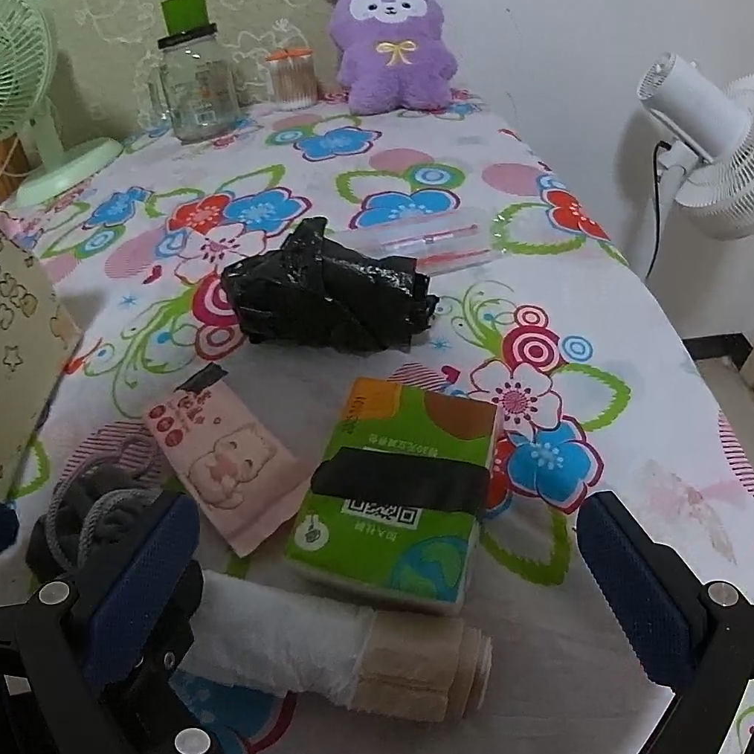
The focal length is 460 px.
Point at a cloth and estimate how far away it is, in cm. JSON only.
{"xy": [607, 404], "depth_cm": 17.9}
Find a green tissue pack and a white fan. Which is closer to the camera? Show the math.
Green tissue pack: pixel (392, 507), depth ≈ 13.2 cm
White fan: pixel (743, 158), depth ≈ 42.0 cm
Compare the depths: 13.2 < 42.0
Closer to the camera: green tissue pack
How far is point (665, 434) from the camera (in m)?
0.166
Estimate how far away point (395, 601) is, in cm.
11.8
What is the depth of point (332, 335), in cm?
20.5
